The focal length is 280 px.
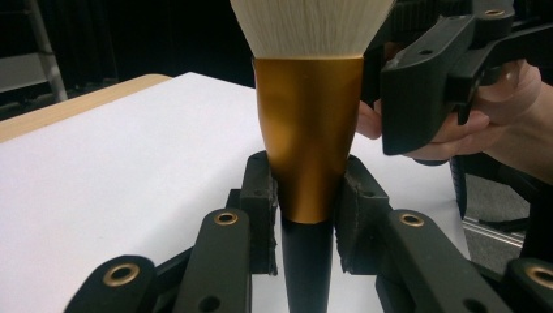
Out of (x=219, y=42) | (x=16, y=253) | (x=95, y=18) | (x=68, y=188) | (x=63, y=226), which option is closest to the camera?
(x=16, y=253)

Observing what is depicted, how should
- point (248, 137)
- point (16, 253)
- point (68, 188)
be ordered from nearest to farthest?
point (16, 253)
point (68, 188)
point (248, 137)

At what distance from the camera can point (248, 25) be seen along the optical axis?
7.1 cm

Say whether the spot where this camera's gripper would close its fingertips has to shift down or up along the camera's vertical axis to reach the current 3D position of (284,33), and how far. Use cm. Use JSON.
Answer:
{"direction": "up", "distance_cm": 3.6}

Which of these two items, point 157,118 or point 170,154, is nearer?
point 170,154

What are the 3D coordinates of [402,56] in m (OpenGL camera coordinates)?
(0.031, 0.024, -0.068)

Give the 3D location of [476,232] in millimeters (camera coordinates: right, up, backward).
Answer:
(787, -302, -1094)

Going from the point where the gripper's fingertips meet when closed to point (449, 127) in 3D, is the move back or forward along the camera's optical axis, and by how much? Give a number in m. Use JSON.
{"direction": "forward", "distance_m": 0.036}

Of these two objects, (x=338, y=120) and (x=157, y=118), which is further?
(x=157, y=118)

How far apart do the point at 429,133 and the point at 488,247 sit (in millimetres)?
1276

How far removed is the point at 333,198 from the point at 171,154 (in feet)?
0.947

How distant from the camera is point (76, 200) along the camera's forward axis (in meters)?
0.261

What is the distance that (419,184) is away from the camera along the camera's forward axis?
13.70 inches

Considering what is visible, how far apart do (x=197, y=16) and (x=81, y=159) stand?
1167mm

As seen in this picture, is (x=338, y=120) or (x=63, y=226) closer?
(x=338, y=120)

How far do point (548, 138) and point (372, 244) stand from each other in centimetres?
20.1

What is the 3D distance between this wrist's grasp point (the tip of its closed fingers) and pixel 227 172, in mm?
220

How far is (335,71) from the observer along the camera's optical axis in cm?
7.1

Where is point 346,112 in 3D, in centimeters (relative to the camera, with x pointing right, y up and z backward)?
(2.0, 1.2, -7.8)

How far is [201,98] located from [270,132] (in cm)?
43.4

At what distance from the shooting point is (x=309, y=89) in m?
0.072

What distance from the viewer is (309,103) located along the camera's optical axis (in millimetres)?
74

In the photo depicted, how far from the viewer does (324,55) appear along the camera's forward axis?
0.070 meters

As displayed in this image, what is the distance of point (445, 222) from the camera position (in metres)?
0.296

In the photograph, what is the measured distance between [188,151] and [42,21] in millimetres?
1594

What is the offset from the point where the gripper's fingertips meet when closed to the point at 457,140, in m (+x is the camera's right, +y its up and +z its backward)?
(0.092, 0.015, -0.045)

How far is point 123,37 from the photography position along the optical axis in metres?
1.389
